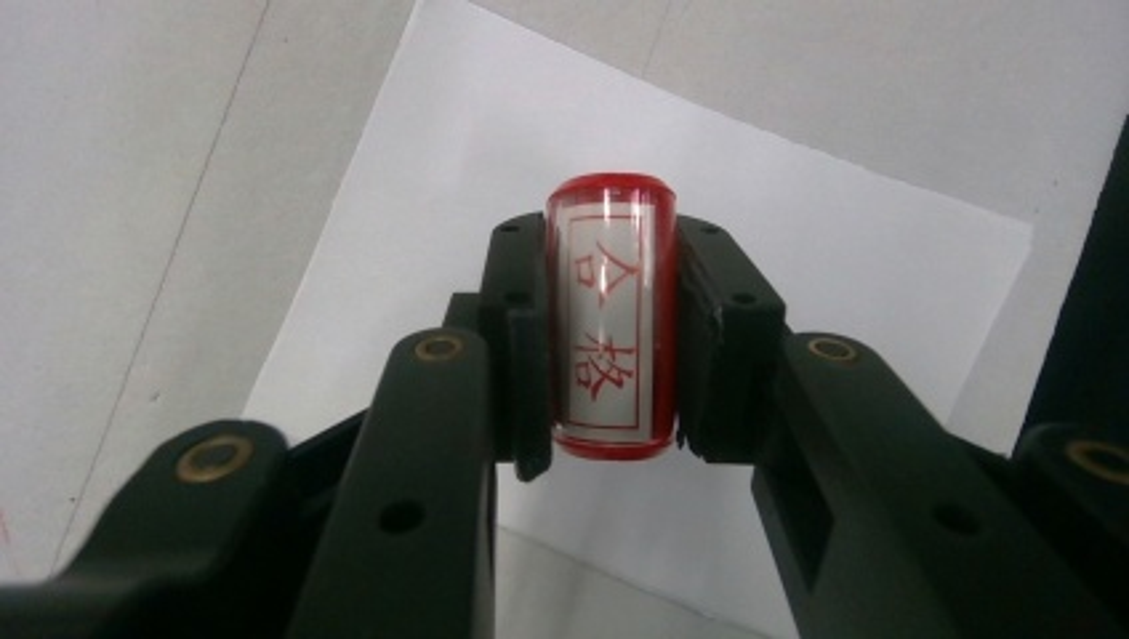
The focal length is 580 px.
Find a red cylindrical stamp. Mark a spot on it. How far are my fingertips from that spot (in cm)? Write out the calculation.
Where the fingertips would meet: pixel (590, 294), depth ≈ 10.8 cm
Red cylindrical stamp: pixel (613, 251), depth ≈ 9.5 cm
Forward = object depth − fingertip depth = 9.5 − 10.8 = -1.3 cm
Right of the fingertips ≈ 0.3 cm
Down from the fingertips ≈ -0.7 cm
Total distance = √(forward² + right² + down²) = √((-1.3)² + 0.3² + (-0.7)²) = 1.5 cm
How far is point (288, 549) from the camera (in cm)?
6.4
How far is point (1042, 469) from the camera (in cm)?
6.2
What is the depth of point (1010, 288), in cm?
13.3
